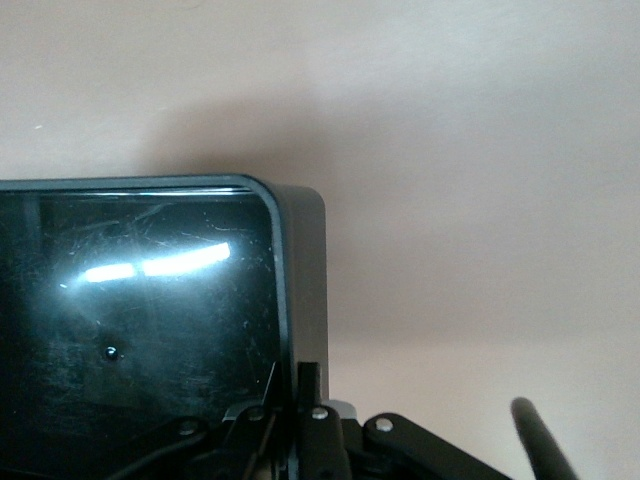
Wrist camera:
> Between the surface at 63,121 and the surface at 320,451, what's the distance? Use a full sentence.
The vector from the surface at 63,121 to the surface at 320,451 has a length of 43.8 centimeters.
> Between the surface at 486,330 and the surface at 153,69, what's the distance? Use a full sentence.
The vector from the surface at 486,330 to the surface at 153,69 has a length of 43.2 centimeters.
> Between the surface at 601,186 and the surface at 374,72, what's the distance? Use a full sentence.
The vector from the surface at 601,186 to the surface at 374,72 has a length of 23.4 centimeters.
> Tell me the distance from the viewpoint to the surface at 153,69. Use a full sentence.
From the lens, the surface at 153,69 is about 36.5 centimeters away.
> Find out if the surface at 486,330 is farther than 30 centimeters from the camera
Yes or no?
yes
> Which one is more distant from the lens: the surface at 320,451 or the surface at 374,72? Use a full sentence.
Of the two, the surface at 320,451 and the surface at 374,72, the farther is the surface at 374,72.
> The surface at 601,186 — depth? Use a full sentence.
The camera sees the surface at 601,186 at a depth of 35.4 centimeters.
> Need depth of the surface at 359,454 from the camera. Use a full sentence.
The distance between the lens and the surface at 359,454 is 10.7 centimeters.
